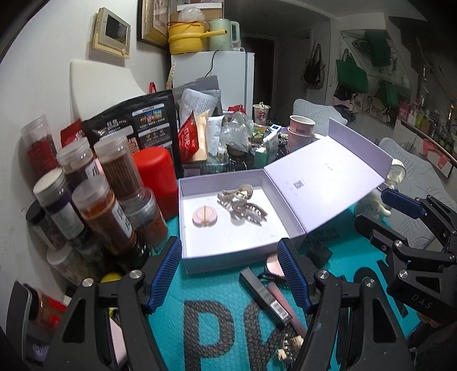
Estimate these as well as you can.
If the robot kept only the left half of the image, would the red canister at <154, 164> still be visible?
yes
If you covered the half of the photo that doesn't show the part of the shallow white cardboard box at <305, 188>, which half would stay visible, right or left?
right
